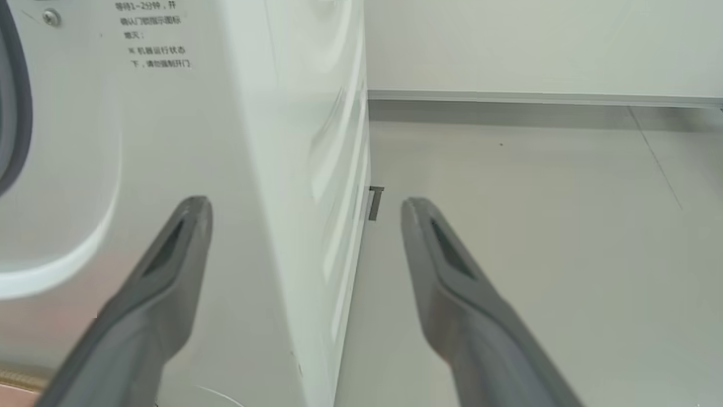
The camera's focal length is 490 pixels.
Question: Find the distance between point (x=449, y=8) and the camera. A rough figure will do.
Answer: 85 centimetres

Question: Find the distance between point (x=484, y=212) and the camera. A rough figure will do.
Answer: 81 centimetres

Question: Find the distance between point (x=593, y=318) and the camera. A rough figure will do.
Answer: 65 centimetres

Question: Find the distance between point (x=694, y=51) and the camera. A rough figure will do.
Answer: 87 centimetres

